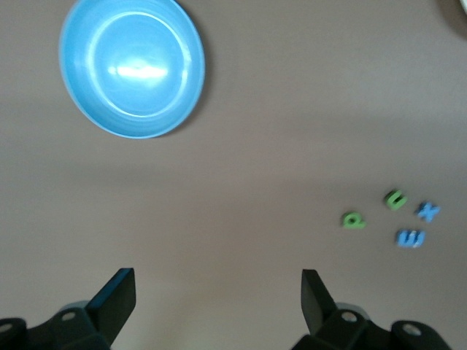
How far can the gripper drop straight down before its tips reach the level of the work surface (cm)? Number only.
28.3
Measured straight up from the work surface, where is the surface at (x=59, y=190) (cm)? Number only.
0.0
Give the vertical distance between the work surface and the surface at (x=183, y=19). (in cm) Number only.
2.0
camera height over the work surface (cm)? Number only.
42.3
